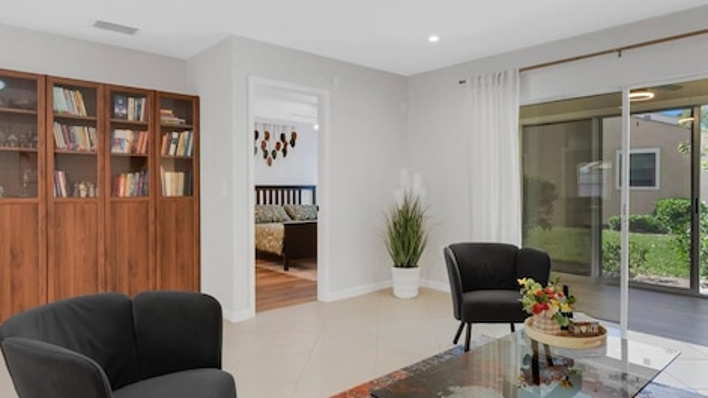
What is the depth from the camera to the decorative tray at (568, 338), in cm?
213.5
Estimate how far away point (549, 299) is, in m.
2.213
